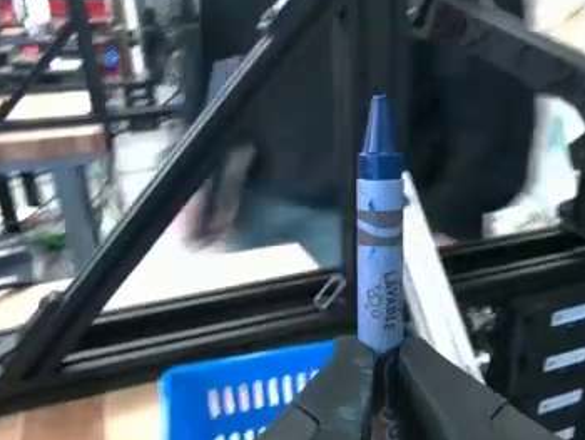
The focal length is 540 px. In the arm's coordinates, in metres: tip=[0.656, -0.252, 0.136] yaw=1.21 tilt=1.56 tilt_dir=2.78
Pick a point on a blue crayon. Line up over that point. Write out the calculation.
Blue crayon: at (376, 233)
Going straight down, the gripper lands at: (386, 364)
Error right in the image ≈ -0.001 m
Error up in the image ≈ -0.003 m
Image right, in the arm's axes = (cos(yaw), sin(yaw)) = (cos(1.21), sin(1.21)) = (0.353, 0.936)
Image up, in the arm's axes = (-sin(yaw), cos(yaw)) = (-0.936, 0.353)
Move = error right × image right + error up × image up = -0.001 × (0.353, 0.936) + (-0.003) × (-0.936, 0.353) = (0.002, -0.002) m
New position = tip + move = (0.656, -0.252) + (0.002, -0.002) = (0.658, -0.254) m
Distance to move = √(0.002² + (-0.002)²) = 0.003 m
Lined up already (within 0.02 m)? 0.003 < 0.02, so yes
